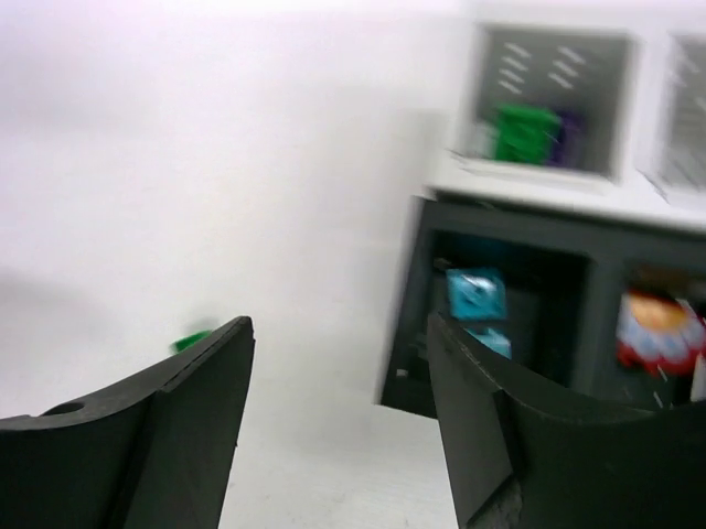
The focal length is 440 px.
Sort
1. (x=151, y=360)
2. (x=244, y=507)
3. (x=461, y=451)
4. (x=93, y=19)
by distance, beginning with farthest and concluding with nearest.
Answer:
(x=93, y=19) > (x=151, y=360) > (x=244, y=507) > (x=461, y=451)

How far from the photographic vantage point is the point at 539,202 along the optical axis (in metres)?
0.21

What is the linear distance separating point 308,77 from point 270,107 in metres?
0.04

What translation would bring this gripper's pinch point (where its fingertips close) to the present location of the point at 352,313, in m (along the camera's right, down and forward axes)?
(0.003, 0.018, 0.206)

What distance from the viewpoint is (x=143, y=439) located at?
73 millimetres

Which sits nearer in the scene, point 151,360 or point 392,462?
point 392,462

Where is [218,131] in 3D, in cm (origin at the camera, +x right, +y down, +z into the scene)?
(-12.8, -12.8, 40.8)

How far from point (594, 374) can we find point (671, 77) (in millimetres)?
144

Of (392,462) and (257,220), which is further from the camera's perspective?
(257,220)

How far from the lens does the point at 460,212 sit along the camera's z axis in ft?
0.72

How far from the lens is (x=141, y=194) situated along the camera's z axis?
420mm

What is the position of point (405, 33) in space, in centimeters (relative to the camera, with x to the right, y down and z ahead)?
(4.4, -20.5, 37.8)

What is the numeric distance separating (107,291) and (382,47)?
341mm

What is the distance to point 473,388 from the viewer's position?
0.298 ft

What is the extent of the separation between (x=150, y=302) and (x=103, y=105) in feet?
0.71

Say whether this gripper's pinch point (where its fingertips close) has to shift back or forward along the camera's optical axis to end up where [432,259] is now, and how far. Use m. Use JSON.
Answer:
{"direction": "forward", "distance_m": 0.071}

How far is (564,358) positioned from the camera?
0.22m

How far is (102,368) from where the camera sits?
405mm

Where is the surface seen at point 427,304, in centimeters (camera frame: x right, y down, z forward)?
(3.6, 1.9, 21.8)

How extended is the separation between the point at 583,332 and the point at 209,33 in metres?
0.43

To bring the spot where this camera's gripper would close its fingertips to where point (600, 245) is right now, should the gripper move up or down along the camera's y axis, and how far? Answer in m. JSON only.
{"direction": "up", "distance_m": 0.030}

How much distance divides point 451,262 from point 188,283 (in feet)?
0.79

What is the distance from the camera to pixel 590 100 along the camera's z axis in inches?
10.40

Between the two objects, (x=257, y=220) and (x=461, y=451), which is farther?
(x=257, y=220)

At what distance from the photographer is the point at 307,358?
0.36 metres

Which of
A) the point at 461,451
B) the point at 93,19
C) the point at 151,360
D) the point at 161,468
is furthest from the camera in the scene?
the point at 93,19

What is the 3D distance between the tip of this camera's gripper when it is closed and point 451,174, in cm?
11.1
